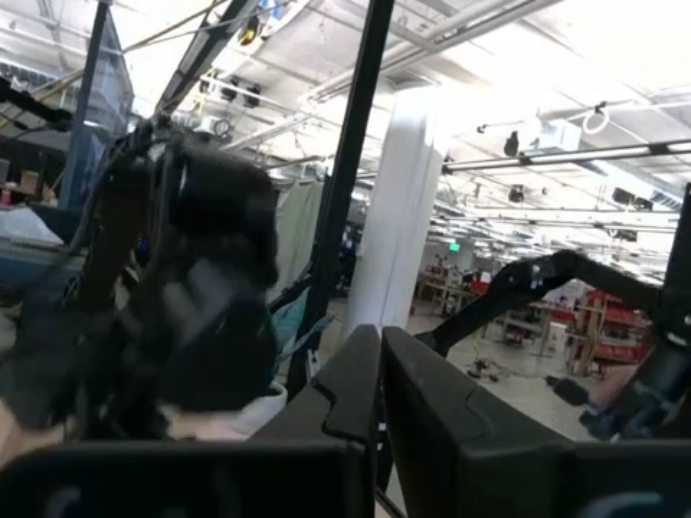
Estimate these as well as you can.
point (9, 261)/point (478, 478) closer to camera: Point (478, 478)
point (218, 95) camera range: 188.8 inches
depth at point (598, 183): 188.4 inches
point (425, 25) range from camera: 128.2 inches
